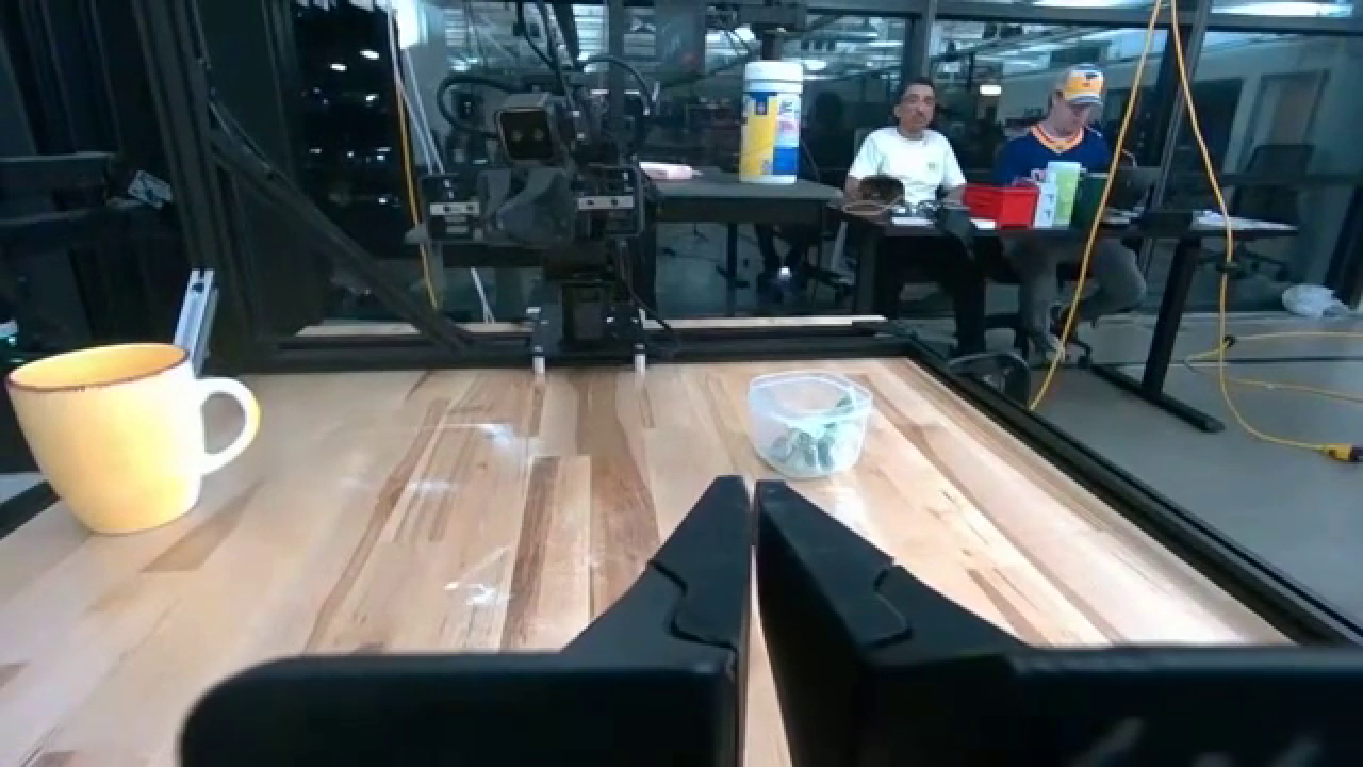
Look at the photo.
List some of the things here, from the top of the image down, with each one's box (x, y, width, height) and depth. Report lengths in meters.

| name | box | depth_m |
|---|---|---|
| black office chair | [1229, 143, 85, 138] | 3.642 |
| black desk | [652, 168, 187, 147] | 1.179 |
| red box | [963, 183, 76, 45] | 2.410 |
| yellow mug | [6, 343, 254, 192] | 0.406 |
| clear plastic container | [748, 371, 125, 108] | 0.506 |

